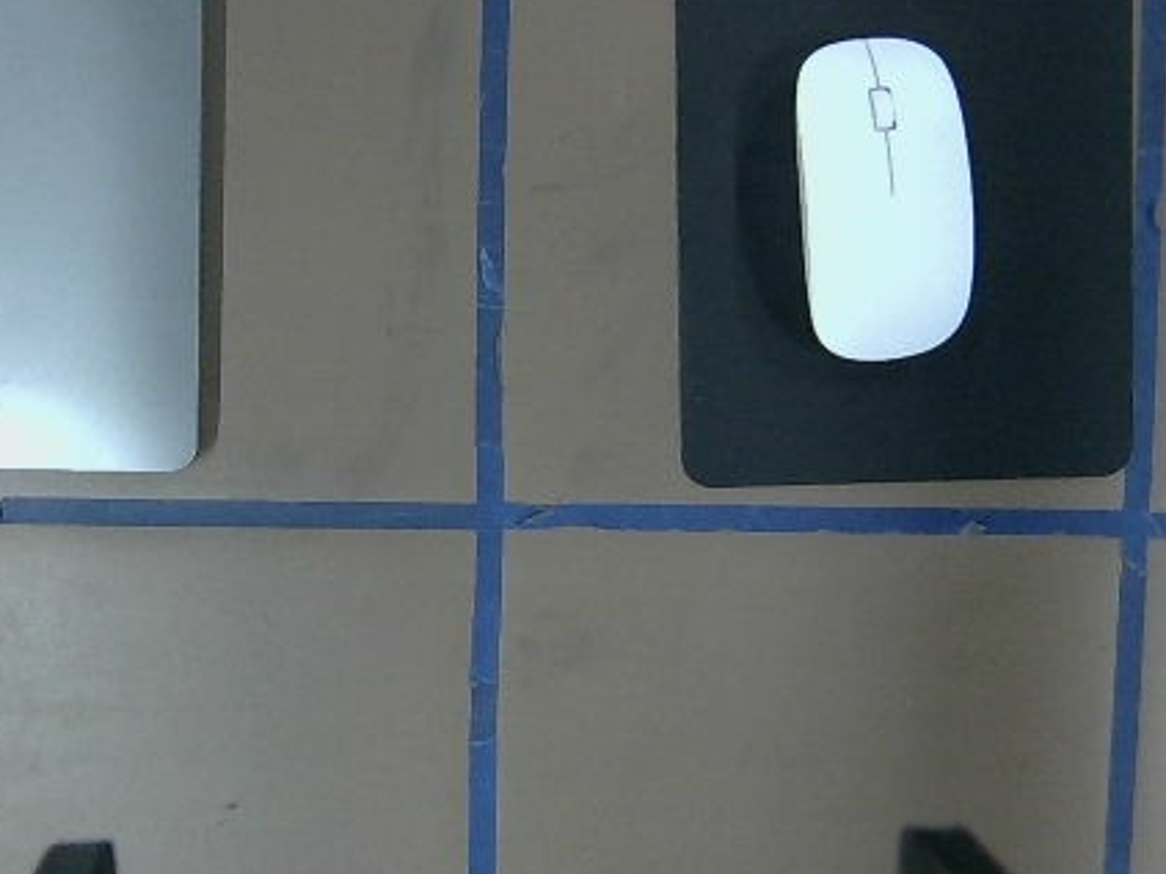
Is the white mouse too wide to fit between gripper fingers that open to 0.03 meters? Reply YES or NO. YES
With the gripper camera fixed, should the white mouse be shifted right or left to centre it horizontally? left
